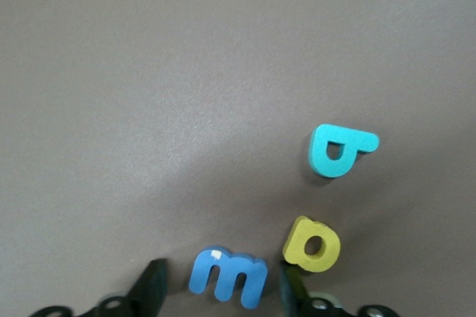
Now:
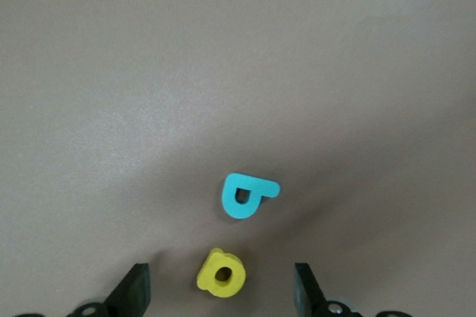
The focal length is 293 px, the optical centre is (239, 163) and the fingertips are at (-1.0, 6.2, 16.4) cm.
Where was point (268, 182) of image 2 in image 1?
[365, 134]
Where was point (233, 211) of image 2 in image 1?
[325, 169]
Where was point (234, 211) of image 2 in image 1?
[326, 169]
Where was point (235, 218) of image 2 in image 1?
[328, 176]
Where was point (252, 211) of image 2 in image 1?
[347, 168]
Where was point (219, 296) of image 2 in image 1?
[312, 271]
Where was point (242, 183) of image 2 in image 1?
[334, 135]
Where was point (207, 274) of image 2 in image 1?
[295, 245]
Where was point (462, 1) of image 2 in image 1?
out of view
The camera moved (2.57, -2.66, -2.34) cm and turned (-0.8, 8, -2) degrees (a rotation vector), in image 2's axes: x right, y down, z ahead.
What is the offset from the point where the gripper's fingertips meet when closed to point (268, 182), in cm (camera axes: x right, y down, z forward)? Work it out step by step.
Same point in image 1: (365, 134)
Lens distortion: small
Corrected for the turn = (365, 134) rotated by (0.8, -8, 2) degrees = (320, 135)
Shift in x = 320 - 268 = 52 px
Pixels from centre = 320 - 239 = 81 px
Depth = (focal length * move right - pixels from centre * move ahead) / shift = (293 * 2.57 - 81 * (-2.34)) / 52 = (753.01 - (-189.54)) / 52 = 942.55 / 52 = 18.1 cm
Right of the camera = (x - centre x) * depth / focal length = (268 - 239) * 18.1 / 293 = 1.8 cm
Down from the camera = (y - centre y) * depth / focal length = (182 - 163) * 18.1 / 293 = 1.2 cm
Offset = (right, down, depth) - fingertips = (1.8, 1.2, 18.1) - (-1.0, 6.2, 16.4) = (2.8, -5.0, 1.7) cm
If I closed now, would that point be between the fingertips? no
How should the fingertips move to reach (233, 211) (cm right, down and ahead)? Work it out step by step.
Same point in image 1: (325, 169)
Lens distortion: small
Corrected for the turn = (325, 169) rotated by (0.8, -8, 2) degrees = (282, 167)
Shift in x = 282 - 233 = 49 px
Pixels from centre = 282 - 239 = 43 px
Depth = (focal length * move right - pixels from centre * move ahead) / shift = (293 * 2.57 - 43 * (-2.34)) / 49 = (753.01 - (-100.62)) / 49 = 853.63 / 49 = 17.4 cm
Right of the camera = (x - centre x) * depth / focal length = (233 - 239) * 17.4 / 293 = -0.4 cm
Down from the camera = (y - centre y) * depth / focal length = (211 - 163) * 17.4 / 293 = 2.9 cm
Offset = (right, down, depth) - fingertips = (-0.4, 2.9, 17.4) - (-1.0, 6.2, 16.4) = (0.6, -3.3, 1.0) cm
If I closed now, would that point be between the fingertips? no
